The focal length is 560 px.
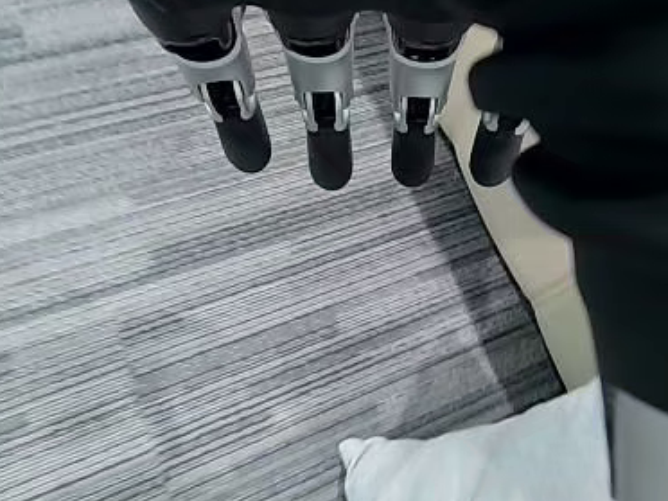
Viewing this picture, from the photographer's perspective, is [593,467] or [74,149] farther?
[74,149]

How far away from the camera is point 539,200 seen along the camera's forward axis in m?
0.067

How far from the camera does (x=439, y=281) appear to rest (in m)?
0.586

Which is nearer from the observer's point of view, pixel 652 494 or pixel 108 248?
pixel 652 494

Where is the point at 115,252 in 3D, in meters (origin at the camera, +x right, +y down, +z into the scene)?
(-0.210, 0.003, 0.558)

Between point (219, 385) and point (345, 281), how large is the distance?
160 mm

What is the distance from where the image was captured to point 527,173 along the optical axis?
0.069m

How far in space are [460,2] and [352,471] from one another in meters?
0.473

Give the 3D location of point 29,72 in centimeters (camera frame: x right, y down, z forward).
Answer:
(-31.2, -18.1, 61.7)

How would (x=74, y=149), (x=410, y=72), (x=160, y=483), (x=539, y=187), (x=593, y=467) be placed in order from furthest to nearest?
(x=74, y=149)
(x=160, y=483)
(x=593, y=467)
(x=410, y=72)
(x=539, y=187)

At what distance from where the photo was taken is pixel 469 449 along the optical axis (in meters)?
0.367

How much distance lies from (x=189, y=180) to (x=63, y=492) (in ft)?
1.028

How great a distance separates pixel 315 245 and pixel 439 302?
0.142 m

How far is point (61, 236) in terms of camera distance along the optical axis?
0.559 metres

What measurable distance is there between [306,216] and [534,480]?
0.365m

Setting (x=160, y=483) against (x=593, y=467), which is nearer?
(x=593, y=467)

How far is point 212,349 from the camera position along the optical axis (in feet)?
1.750

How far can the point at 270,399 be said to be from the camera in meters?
0.522

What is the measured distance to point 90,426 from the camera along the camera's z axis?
50.1 cm

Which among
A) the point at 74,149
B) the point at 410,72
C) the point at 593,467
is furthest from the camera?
the point at 74,149

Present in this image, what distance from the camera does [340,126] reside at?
0.182 m

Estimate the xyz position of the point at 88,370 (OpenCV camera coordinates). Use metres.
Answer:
(-0.223, 0.111, 0.517)

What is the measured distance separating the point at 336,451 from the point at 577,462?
0.882 feet
